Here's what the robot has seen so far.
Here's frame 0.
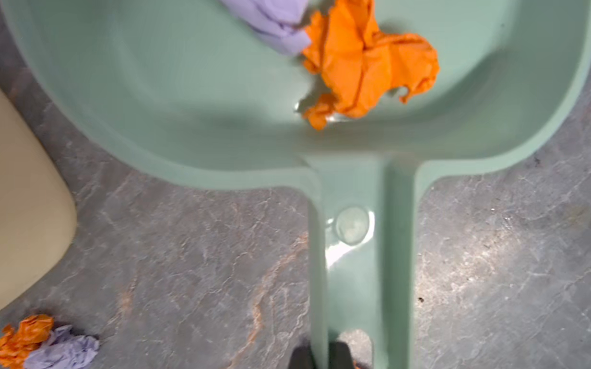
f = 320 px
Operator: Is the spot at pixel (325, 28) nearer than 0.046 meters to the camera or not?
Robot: No
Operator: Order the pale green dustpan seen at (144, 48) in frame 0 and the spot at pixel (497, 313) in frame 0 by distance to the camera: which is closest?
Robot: The pale green dustpan seen at (144, 48) in frame 0
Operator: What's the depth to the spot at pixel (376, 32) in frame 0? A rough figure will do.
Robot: 0.10 meters
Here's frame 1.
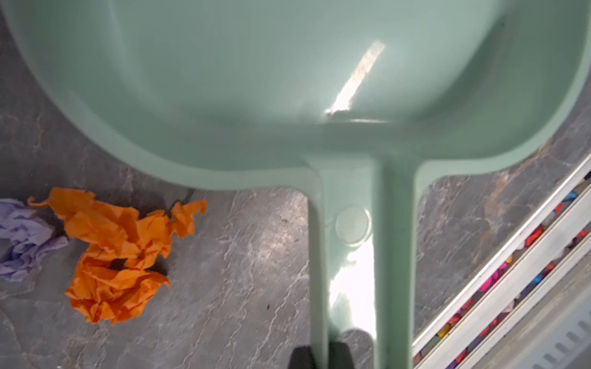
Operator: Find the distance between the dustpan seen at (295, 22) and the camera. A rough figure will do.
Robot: 0.10 meters
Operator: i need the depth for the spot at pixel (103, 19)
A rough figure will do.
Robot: 0.09 meters
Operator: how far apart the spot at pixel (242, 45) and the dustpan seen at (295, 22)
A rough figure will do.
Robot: 0.02 meters
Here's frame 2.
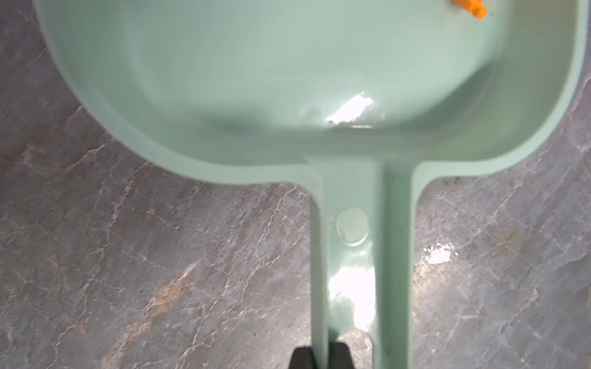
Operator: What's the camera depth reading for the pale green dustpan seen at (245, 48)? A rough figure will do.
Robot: 0.11 meters
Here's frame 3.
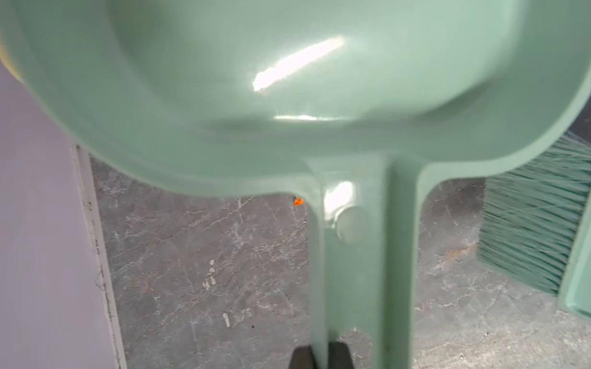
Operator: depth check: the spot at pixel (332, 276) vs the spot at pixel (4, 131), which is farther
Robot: The spot at pixel (4, 131)
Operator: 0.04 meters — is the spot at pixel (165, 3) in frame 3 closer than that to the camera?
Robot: No
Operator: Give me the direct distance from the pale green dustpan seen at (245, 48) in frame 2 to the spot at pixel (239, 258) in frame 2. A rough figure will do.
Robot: 0.12 meters
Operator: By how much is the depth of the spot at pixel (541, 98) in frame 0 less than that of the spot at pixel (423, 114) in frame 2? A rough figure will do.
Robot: 0.02 meters
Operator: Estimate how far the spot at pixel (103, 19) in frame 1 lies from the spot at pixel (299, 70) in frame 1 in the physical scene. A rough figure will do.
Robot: 0.06 meters
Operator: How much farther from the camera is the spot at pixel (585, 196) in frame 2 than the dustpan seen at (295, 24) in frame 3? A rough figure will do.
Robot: 0.11 meters
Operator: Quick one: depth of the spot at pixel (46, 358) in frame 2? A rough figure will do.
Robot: 0.19 meters
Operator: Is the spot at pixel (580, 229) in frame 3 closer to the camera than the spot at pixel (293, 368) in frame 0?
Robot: No
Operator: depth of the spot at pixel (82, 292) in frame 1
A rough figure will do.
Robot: 0.15 meters
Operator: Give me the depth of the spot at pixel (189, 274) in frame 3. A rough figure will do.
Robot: 0.43 meters
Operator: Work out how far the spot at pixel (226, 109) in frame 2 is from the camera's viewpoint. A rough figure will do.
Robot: 0.11 meters
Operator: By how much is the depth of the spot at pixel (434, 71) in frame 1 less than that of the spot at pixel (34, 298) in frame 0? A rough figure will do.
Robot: 0.18 meters
